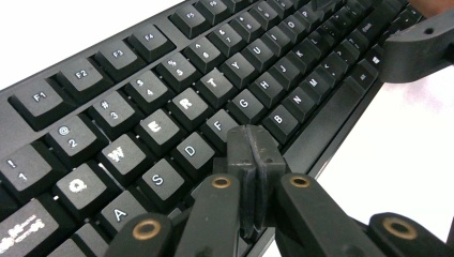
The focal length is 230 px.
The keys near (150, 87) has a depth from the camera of 11cm.
